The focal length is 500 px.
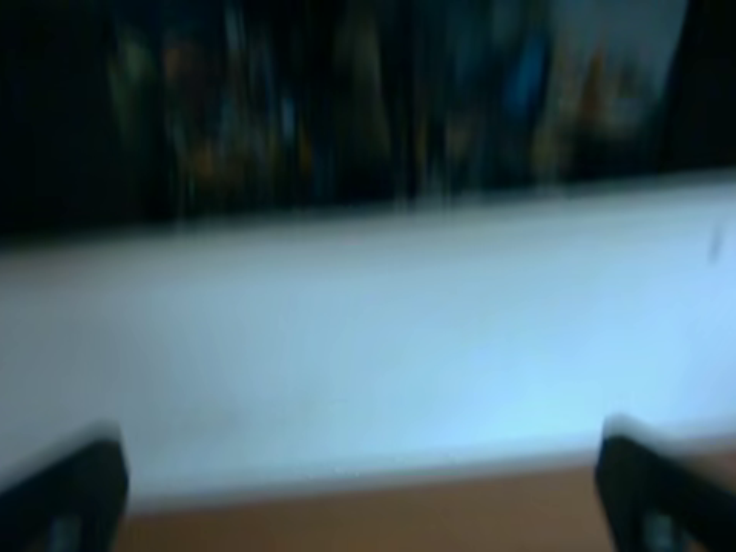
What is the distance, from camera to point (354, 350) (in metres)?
0.654

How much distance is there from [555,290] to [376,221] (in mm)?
249

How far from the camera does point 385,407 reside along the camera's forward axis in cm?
69.9

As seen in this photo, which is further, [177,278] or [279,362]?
[279,362]

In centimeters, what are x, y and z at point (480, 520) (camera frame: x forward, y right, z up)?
(66.7, 15.2, -32.9)

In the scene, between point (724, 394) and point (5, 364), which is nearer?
point (5, 364)

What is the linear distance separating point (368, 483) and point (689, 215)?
564mm

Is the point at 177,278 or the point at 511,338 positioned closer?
the point at 177,278

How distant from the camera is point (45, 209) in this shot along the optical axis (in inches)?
28.17

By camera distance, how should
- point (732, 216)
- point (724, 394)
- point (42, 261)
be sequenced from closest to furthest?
point (42, 261), point (732, 216), point (724, 394)

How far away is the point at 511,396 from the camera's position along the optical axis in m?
0.709

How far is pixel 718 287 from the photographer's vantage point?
2.161 ft

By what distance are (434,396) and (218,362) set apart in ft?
0.976

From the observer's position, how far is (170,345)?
629 mm

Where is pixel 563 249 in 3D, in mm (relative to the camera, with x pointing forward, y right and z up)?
(616, 242, 33)

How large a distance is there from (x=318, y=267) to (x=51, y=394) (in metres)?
0.396

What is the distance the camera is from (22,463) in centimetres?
68.9

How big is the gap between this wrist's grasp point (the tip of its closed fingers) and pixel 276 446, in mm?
666

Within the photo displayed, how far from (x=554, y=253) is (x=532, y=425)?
275 millimetres

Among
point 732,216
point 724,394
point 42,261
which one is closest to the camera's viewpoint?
point 42,261

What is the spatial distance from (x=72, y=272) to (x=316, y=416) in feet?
1.180

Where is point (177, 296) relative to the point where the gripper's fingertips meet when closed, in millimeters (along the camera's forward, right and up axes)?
(507, -230, 9)

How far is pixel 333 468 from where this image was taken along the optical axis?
73.9 centimetres

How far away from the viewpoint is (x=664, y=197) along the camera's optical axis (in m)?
0.614

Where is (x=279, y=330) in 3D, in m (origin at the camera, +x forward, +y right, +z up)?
(0.633, -0.112, -0.069)

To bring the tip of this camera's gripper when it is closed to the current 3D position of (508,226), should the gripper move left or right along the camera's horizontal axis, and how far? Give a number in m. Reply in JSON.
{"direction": "right", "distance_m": 0.170}

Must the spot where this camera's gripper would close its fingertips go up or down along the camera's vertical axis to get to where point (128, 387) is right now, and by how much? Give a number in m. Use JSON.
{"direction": "down", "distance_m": 0.113}
